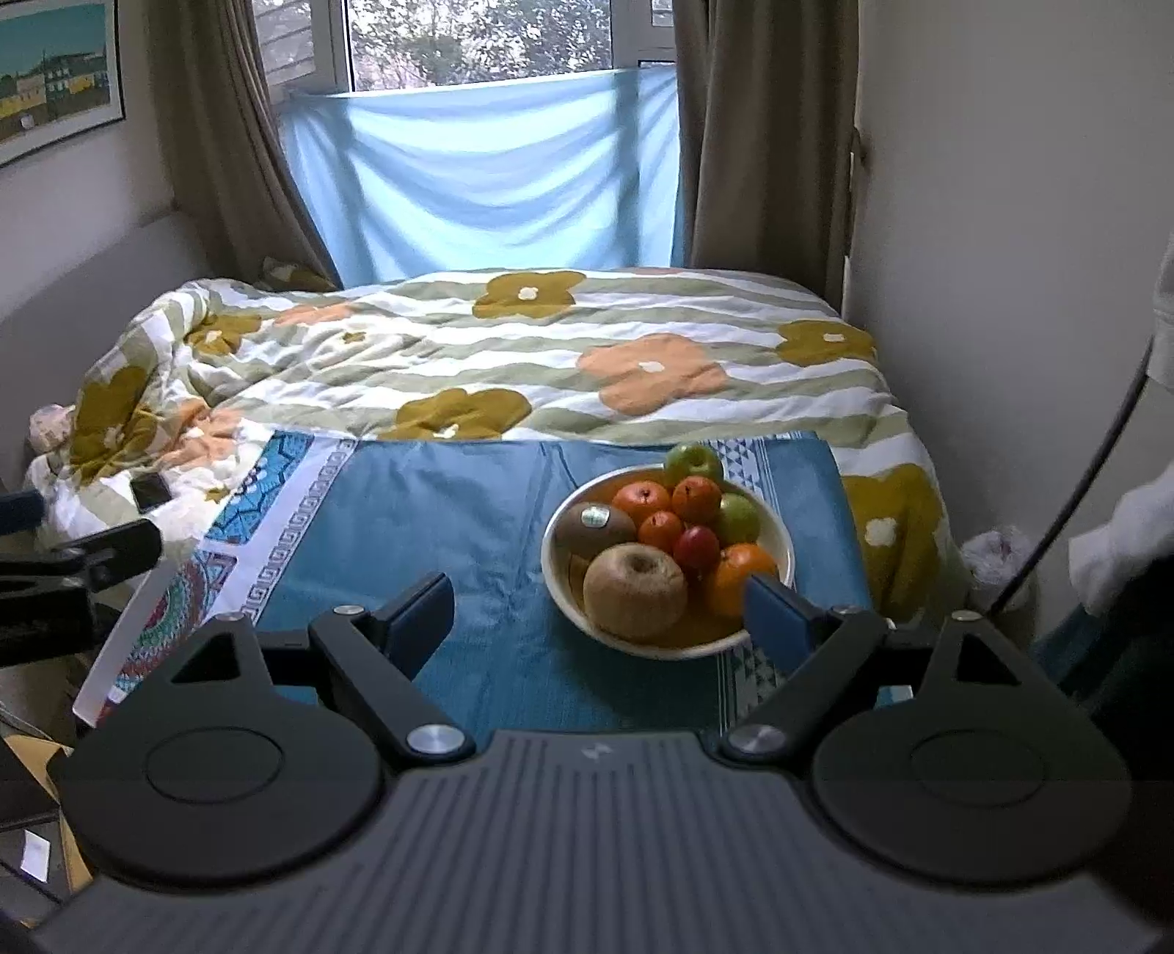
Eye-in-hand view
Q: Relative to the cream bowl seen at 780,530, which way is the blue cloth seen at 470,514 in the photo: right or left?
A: left
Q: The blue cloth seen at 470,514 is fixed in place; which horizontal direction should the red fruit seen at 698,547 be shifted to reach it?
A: left
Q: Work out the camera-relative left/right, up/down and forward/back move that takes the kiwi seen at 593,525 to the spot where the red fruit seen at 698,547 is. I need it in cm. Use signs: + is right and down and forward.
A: 7.6, 1.3, -2.6
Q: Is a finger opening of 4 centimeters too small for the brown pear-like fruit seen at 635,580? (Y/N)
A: Y
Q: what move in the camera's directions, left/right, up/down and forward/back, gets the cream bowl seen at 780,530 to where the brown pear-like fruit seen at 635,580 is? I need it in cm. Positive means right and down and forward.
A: -12.5, 2.0, -7.3
